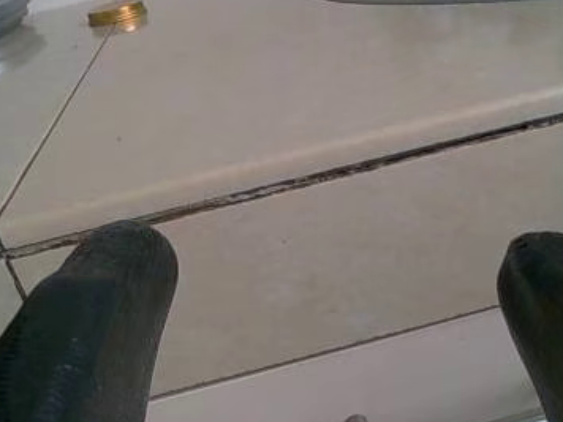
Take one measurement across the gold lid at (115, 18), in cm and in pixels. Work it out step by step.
Real size ≈ 4.6 cm
Endpoints: (95, 26), (145, 8)
Size in the image = √((145 − 95)² + (26 − 8)²) = 53 px
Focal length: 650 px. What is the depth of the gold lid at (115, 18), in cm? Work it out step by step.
Distance from the camera = focal length × real size / size in the image = 650 × 4.6 / 53 = 56.4 cm
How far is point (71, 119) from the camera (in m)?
0.306
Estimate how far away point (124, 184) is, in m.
0.220
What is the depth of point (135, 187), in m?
0.217
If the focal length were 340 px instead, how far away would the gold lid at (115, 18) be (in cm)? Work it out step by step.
Distance from the camera = focal length × real size / size in the image = 340 × 4.6 / 53 = 29.5 cm
